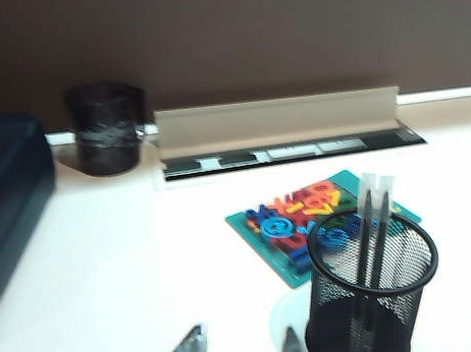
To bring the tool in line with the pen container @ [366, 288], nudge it right.
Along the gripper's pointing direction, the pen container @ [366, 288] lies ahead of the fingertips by 0.150 m.
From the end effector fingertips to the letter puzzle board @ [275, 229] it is 0.382 m.
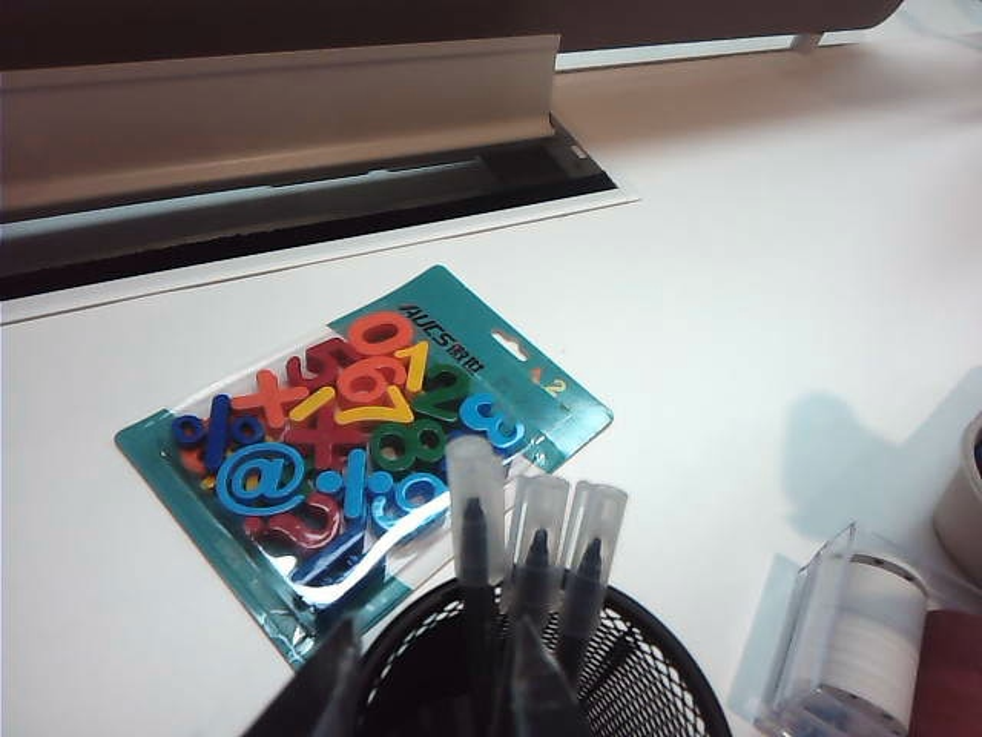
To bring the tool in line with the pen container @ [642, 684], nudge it right.
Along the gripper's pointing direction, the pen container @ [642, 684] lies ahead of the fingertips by 0.055 m.
